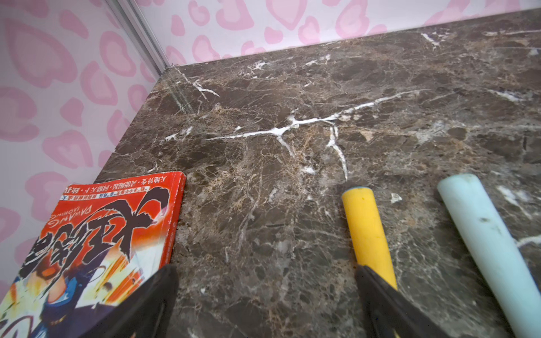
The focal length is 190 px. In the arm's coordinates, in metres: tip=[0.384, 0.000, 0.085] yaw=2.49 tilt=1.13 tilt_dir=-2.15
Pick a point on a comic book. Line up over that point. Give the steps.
Comic book: at (104, 243)
Spot straight below the gripper: (277, 293)
Gap right in the image: about -0.169 m
Gap up in the image: about 0.041 m
Image right, in the arm's axes = (cos(yaw), sin(yaw)) = (cos(2.49), sin(2.49)) = (-0.795, 0.606)
Image up, in the arm's axes = (-sin(yaw), cos(yaw)) = (-0.606, -0.795)
Move = gap right * image right + gap up * image up = -0.169 * (-0.795, 0.606) + 0.041 * (-0.606, -0.795) = (0.110, -0.135) m
Goal = tip + move = (0.384, 0.000) + (0.110, -0.135) = (0.494, -0.135) m
Distance to move = sqrt(0.110^2 + (-0.135)^2) = 0.174 m
Lined up already (within 0.02 m)? 0.174 >= 0.02, so no
